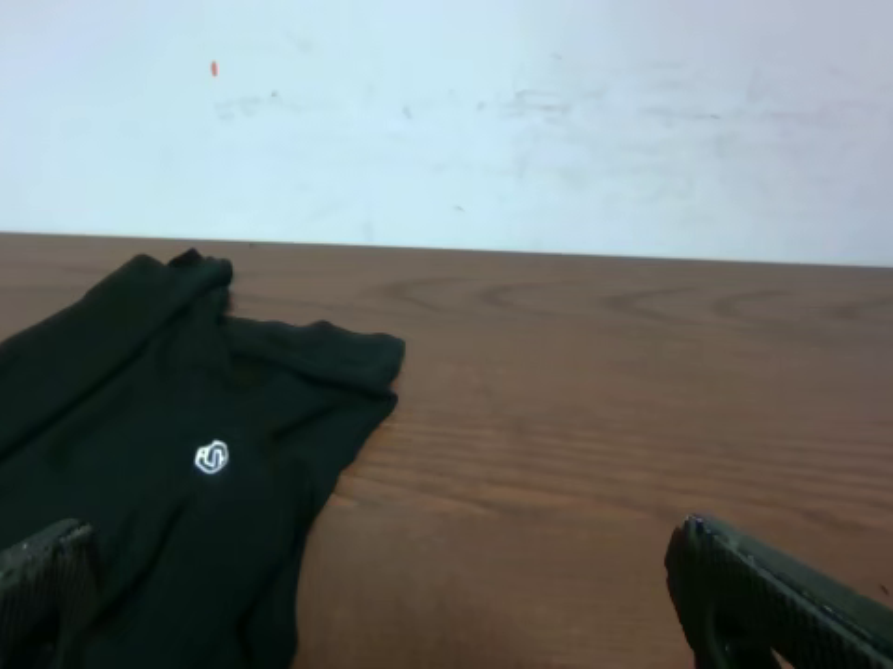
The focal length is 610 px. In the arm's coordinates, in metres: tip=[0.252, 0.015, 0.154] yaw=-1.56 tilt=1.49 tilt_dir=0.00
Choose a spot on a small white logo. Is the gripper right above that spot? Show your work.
Small white logo: at (211, 458)
Going straight down, the gripper lands: below the picture
Gap right in the picture ~ -0.082 m
Gap up in the picture ~ 0.163 m
Picture right, in the arm's axes = (cos(yaw), sin(yaw)) = (cos(-1.56), sin(-1.56)) = (0.011, -1.000)
Picture up, in the arm's axes = (-sin(yaw), cos(yaw)) = (1.000, 0.011)
Move = gap right * picture right + gap up * picture up = -0.082 * (0.011, -1.000) + 0.163 * (1.000, 0.011) = (0.162, 0.084) m
Goal = tip + move = (0.252, 0.015) + (0.162, 0.084) = (0.414, 0.099) m
Distance to move = sqrt(0.162**2 + 0.084**2) = 0.182 m
Lined up (within 0.02 m)? 0.182 >= 0.02, so no
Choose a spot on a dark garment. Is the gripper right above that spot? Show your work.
Dark garment: at (51, 433)
Going straight down, the gripper lands: below the picture
Gap right in the picture ~ -0.194 m
Gap up in the picture ~ 0.212 m
Picture right, in the arm's axes = (cos(yaw), sin(yaw)) = (cos(-1.56), sin(-1.56)) = (0.011, -1.000)
Picture up, in the arm's axes = (-sin(yaw), cos(yaw)) = (1.000, 0.011)
Move = gap right * picture right + gap up * picture up = -0.194 * (0.011, -1.000) + 0.212 * (1.000, 0.011) = (0.210, 0.196) m
Goal = tip + move = (0.252, 0.015) + (0.210, 0.196) = (0.462, 0.211) m
Distance to move = sqrt(0.210**2 + 0.196**2) = 0.287 m
Lined up (within 0.02 m)? 0.287 >= 0.02, so no
